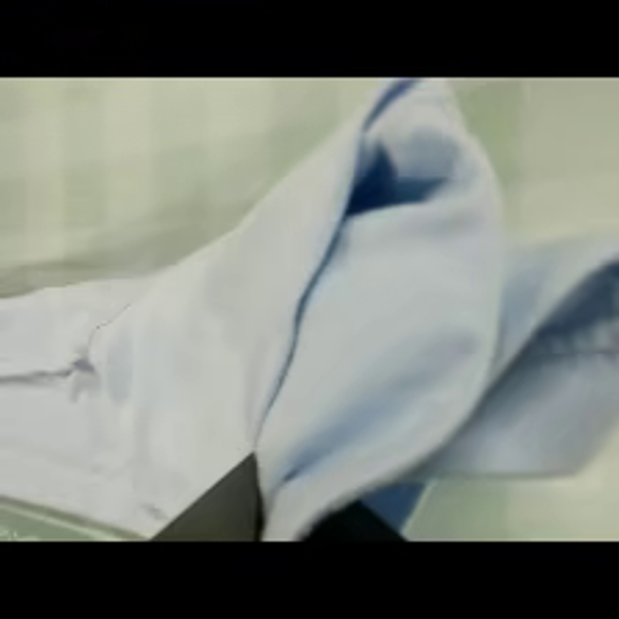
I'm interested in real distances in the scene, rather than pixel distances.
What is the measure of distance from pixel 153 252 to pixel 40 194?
0.108 metres

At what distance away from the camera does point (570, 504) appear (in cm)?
23.5

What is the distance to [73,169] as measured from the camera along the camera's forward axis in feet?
1.261

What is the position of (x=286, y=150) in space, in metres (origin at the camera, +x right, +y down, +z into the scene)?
(0.008, -0.091, 0.296)

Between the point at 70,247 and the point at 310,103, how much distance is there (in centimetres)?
18.1

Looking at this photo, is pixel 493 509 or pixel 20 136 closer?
pixel 493 509

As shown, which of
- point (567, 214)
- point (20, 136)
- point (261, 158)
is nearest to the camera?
point (567, 214)

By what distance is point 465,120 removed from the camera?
24.8 cm

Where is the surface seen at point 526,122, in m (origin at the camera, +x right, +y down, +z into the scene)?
(0.095, -0.081, 0.233)

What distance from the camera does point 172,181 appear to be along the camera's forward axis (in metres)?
0.339

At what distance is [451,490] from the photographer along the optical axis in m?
0.261

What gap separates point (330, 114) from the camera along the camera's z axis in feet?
0.924

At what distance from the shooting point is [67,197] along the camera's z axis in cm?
38.8

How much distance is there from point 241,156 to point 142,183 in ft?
0.230

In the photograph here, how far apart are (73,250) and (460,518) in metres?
0.269

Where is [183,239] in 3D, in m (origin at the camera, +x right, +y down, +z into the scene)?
(-0.045, -0.056, 0.335)

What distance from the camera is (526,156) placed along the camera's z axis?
0.765ft

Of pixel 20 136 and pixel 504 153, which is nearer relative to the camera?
pixel 504 153

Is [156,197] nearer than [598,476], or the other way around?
[598,476]

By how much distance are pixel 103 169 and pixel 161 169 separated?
4.6 centimetres

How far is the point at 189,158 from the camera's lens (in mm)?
331

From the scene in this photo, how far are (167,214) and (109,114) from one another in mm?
77

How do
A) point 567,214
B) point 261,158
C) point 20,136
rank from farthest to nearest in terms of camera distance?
1. point 20,136
2. point 261,158
3. point 567,214
